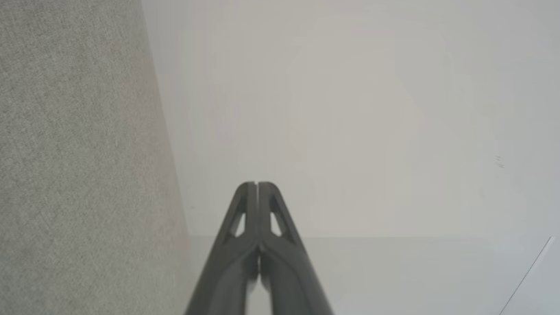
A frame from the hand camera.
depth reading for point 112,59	9.8 in
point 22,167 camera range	6.4 in
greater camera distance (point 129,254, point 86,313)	Point 129,254
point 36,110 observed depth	6.7 in
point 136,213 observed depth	11.4 in
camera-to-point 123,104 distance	10.5 in
